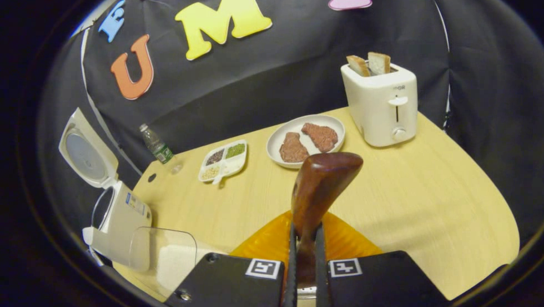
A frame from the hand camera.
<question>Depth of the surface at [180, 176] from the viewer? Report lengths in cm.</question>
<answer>57.4</answer>
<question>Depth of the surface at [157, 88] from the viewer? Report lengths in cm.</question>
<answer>62.4</answer>
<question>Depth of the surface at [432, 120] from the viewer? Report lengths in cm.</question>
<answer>61.1</answer>
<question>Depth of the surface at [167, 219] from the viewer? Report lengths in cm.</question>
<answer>40.7</answer>
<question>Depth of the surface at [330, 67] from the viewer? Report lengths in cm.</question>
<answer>53.9</answer>
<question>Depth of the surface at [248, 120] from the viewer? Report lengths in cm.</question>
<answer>69.3</answer>
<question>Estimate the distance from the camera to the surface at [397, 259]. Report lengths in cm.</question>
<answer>5.4</answer>
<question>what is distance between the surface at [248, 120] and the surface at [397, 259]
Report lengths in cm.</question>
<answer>68.7</answer>
